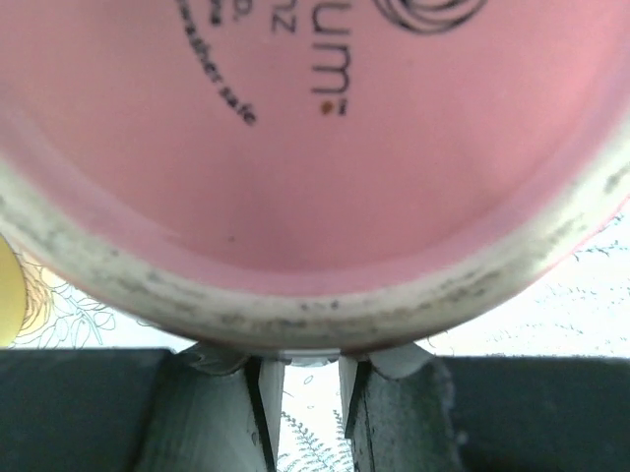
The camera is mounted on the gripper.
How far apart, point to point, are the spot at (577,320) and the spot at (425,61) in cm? about 17 centimeters
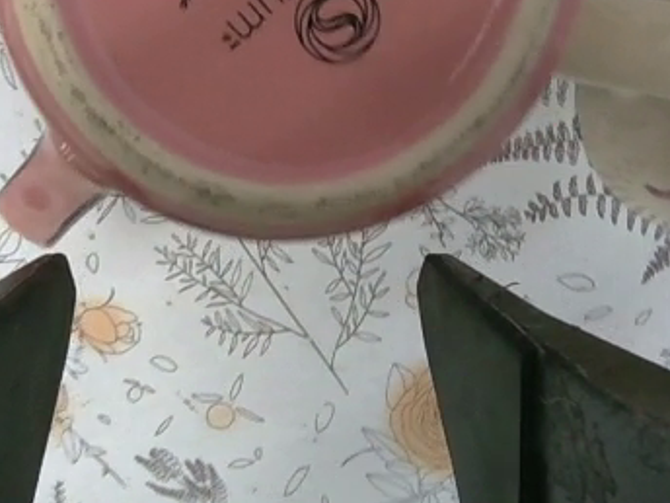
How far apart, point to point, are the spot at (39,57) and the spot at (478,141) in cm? about 6 centimeters
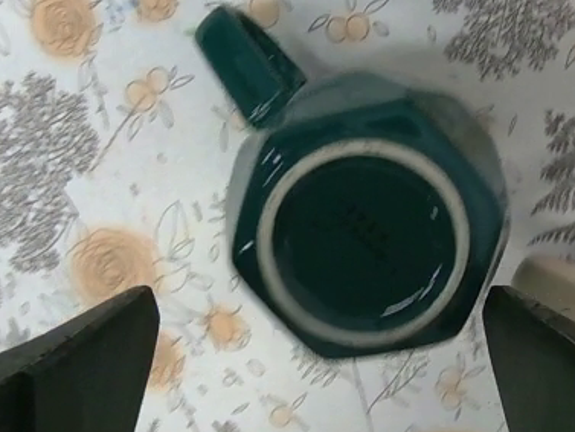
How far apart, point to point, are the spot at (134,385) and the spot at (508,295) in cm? about 9 centimeters
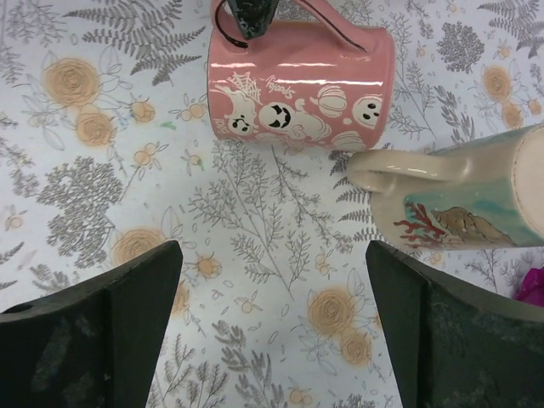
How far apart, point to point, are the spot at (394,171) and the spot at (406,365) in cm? about 16 centimeters
